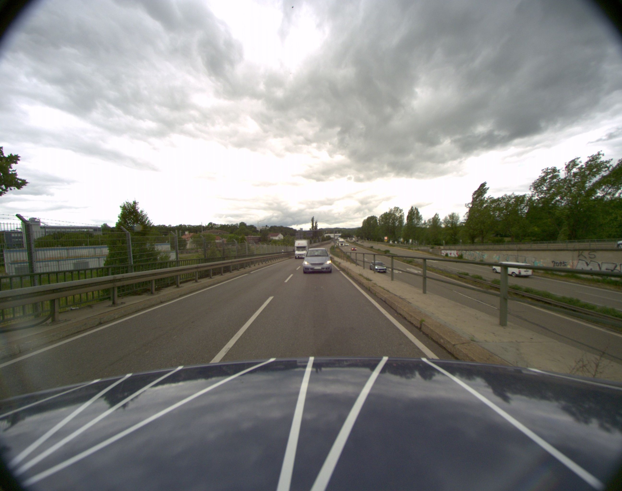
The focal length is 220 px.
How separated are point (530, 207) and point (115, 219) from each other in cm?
6514

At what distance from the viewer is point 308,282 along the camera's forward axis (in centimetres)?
1063

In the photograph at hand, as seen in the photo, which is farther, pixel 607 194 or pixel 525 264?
pixel 607 194

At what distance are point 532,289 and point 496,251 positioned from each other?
26799 mm

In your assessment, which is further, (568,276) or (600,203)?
(600,203)

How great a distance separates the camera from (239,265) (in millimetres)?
15059

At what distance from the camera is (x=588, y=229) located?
41.9 meters

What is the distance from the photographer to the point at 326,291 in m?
8.19

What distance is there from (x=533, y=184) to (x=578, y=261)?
26.9 metres

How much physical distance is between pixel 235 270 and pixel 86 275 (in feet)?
34.4

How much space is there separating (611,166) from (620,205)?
10558 millimetres

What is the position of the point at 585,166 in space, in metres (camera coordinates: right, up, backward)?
(47.76, 14.25, -38.12)

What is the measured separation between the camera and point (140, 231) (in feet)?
35.3

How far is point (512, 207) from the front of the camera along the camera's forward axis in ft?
149

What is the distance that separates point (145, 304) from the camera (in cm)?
643

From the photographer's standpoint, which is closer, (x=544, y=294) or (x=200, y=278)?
(x=200, y=278)

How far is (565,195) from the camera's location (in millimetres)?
42763

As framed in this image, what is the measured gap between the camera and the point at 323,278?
38.2ft

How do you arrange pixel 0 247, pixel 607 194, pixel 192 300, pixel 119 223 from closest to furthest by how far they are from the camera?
pixel 0 247 < pixel 192 300 < pixel 119 223 < pixel 607 194

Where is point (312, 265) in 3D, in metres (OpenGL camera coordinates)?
(0.04, -1.03, -13.19)

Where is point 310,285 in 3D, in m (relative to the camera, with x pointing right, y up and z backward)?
(-0.09, -1.67, -9.63)

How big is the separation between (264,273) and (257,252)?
8.06 meters

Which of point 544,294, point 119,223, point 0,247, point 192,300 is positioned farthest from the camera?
point 544,294
